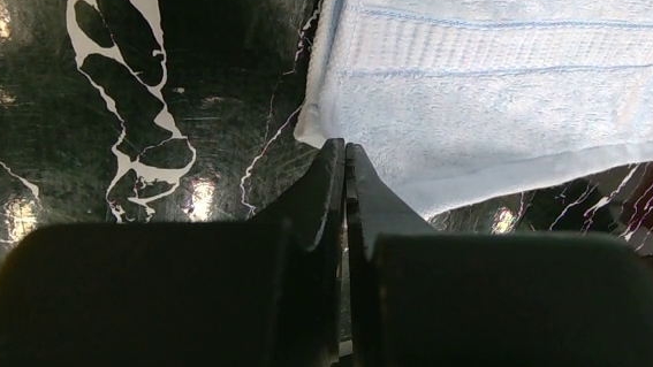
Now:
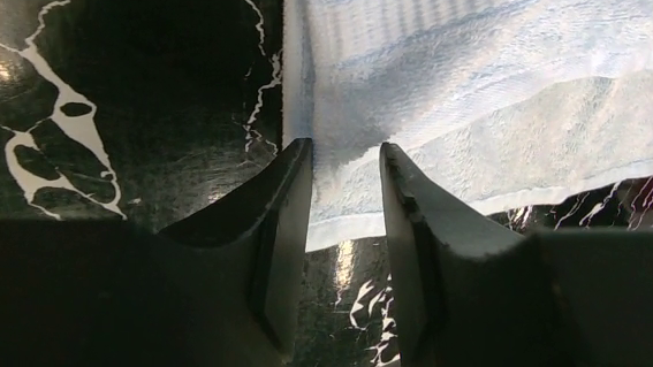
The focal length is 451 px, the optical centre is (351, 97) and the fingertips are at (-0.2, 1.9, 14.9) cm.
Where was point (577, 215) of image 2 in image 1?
[584, 205]
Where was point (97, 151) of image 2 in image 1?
[154, 25]
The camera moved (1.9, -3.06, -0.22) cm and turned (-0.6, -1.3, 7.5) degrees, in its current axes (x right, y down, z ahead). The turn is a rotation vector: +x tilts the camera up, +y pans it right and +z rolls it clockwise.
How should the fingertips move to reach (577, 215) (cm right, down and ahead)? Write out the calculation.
Same point in image 1: (584, 205)
Lens distortion: small
Without the rotation = (584, 205) rotated by (0.6, 1.3, -7.5) degrees = (609, 169)
Parallax in y = 169 − 215 = -46 px
Pixels from centre = 169 − 97 = 72 px
Depth = (focal length × move down − pixels from centre × move ahead) / parallax = (451 × (-3.06) − 72 × (-0.22)) / (-46) = (-1380.06 − (-15.84)) / (-46) = -1364.22 / (-46) = 29.7 cm
Right of the camera ≈ 15.1 cm
Down from the camera ≈ 7.9 cm
From the fingertips = (right, down, depth) − fingertips = (15.1, 7.9, 29.7) − (-0.2, 1.9, 14.9) = (15.3, 6.0, 14.8) cm
Is that point where the fingertips would close? no
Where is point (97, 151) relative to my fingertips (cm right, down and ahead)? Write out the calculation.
Same point in image 1: (154, 25)
Lens distortion: small
Without the rotation = (154, 25) rotated by (0.6, 1.3, -7.5) degrees = (158, 46)
Parallax in y = 46 − 151 = -105 px
Pixels from centre = 46 − 97 = -51 px
Depth = (focal length × move down − pixels from centre × move ahead) / parallax = (451 × (-3.06) − (-51) × (-0.22)) / (-105) = (-1380.06 − 11.22) / (-105) = -1391.28 / (-105) = 13.3 cm
Right of the camera = (x − centre x) × depth / focal length = (97 − 351) × 13.3 / 451 = -7.5 cm
Down from the camera = (y − centre y) × depth / focal length = (151 − 97) × 13.3 / 451 = 1.6 cm
From the fingertips = (right, down, depth) − fingertips = (-7.5, 1.6, 13.3) − (-0.2, 1.9, 14.9) = (-7.3, -0.3, -1.6) cm
Is that point where the fingertips would close? no
